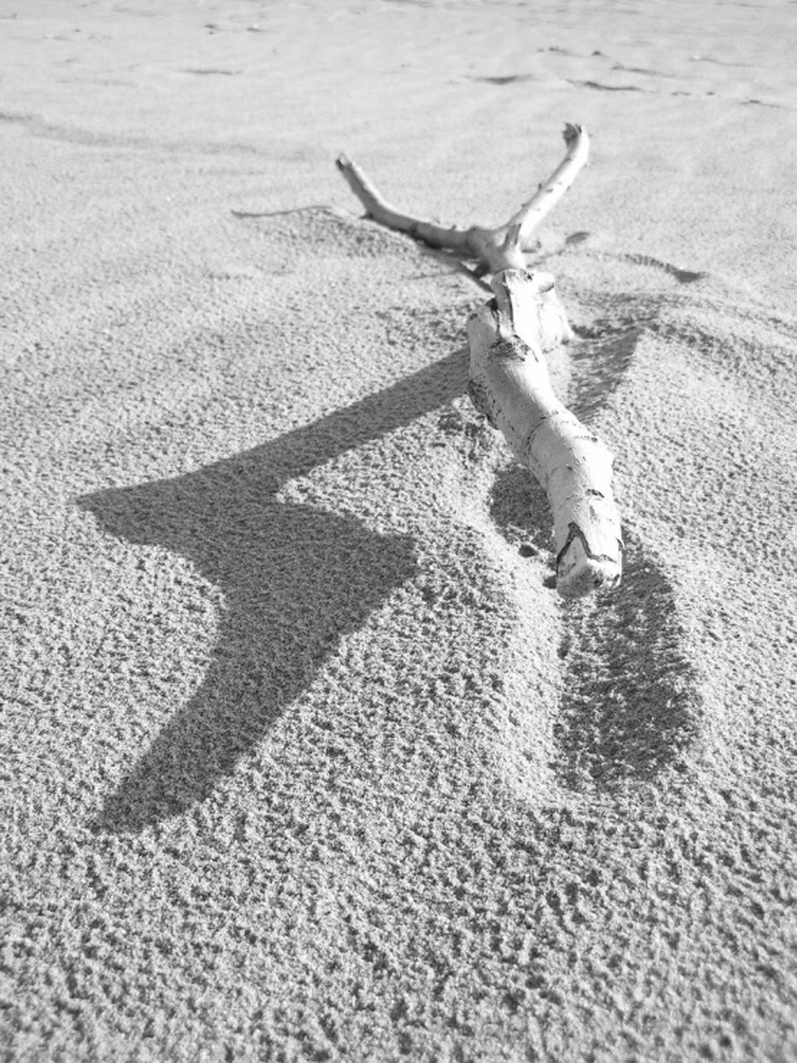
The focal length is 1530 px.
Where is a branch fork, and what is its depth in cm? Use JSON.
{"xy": [527, 370], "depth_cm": 89.2}
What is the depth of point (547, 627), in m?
0.838
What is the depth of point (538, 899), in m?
0.701
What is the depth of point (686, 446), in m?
0.982
